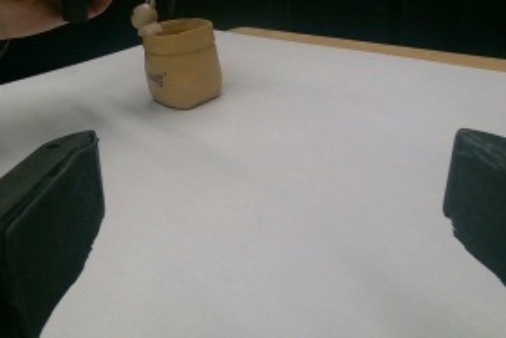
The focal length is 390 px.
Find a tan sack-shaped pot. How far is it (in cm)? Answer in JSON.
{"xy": [183, 73], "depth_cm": 38.4}
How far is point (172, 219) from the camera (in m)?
0.245
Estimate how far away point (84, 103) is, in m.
0.449
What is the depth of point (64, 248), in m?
0.074
